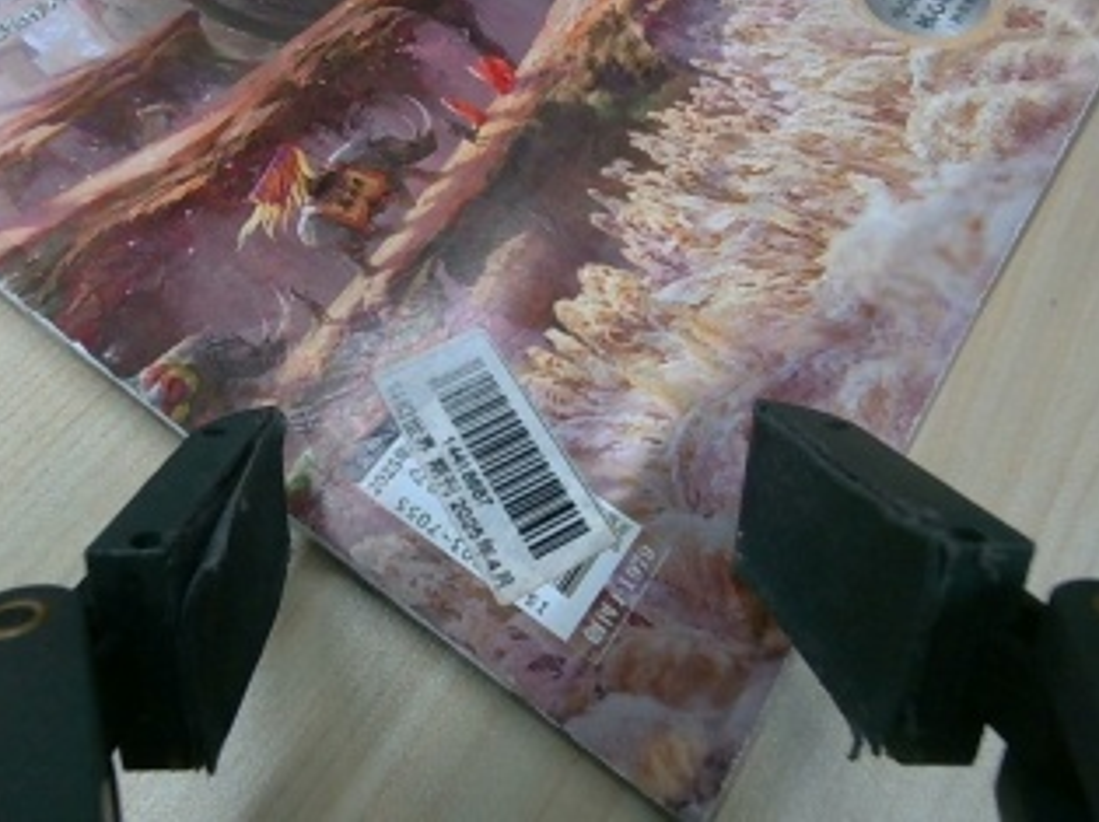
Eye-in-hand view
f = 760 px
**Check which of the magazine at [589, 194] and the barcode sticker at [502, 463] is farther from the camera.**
magazine

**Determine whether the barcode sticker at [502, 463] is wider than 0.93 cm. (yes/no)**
yes

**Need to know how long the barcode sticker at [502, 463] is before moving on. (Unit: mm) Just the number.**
40

